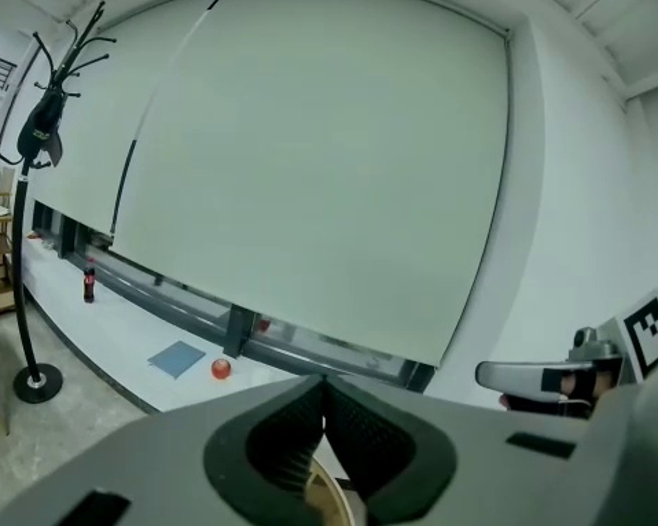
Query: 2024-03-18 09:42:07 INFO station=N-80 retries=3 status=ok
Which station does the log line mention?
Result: The log line mentions station N-80.
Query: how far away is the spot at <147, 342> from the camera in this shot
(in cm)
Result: 69.4 cm
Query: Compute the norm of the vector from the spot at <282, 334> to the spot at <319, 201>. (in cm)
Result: 77.7 cm
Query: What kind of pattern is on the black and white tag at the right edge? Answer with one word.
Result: Checkered
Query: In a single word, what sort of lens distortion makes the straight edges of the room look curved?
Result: Fisheye
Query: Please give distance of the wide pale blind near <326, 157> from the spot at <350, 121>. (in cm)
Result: 17.6 cm
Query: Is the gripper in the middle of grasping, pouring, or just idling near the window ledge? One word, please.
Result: Idling
